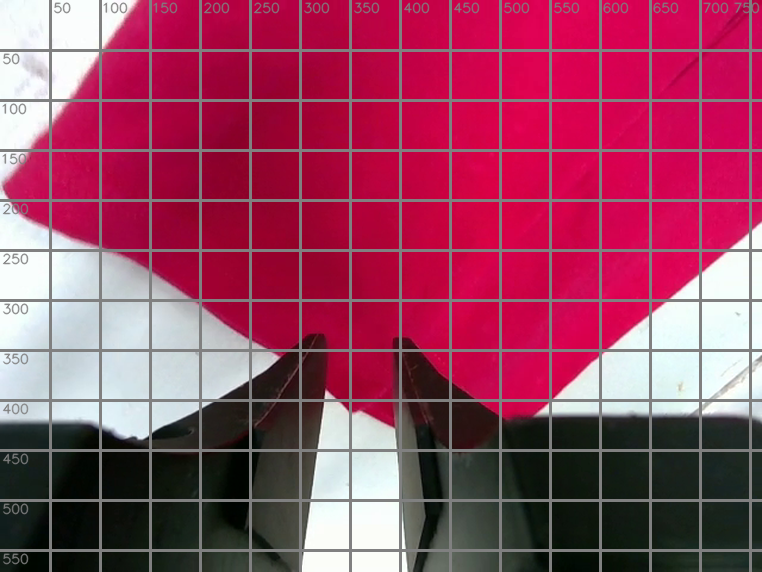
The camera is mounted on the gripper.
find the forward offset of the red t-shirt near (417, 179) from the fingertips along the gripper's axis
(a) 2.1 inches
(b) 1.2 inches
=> a
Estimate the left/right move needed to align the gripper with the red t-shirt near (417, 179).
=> right by 0.8 inches
